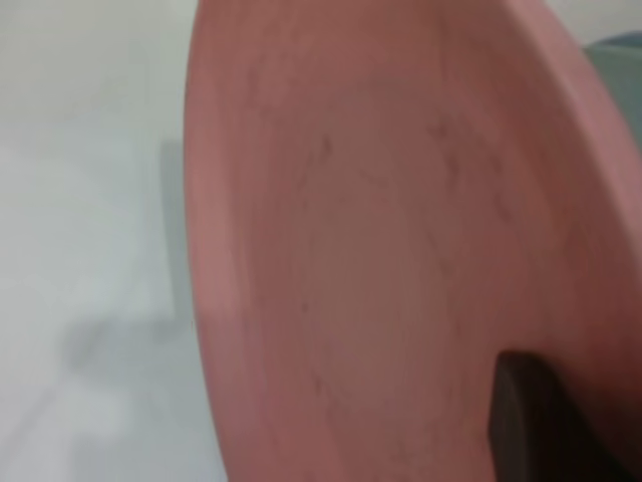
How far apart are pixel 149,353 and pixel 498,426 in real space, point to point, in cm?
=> Approx. 23.8 cm
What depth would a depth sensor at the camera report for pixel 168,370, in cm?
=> Approx. 32.7 cm
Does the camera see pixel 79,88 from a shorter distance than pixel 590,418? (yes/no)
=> No
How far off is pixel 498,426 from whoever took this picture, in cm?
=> Approx. 12.2 cm
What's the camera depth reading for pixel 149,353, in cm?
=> Approx. 32.5 cm
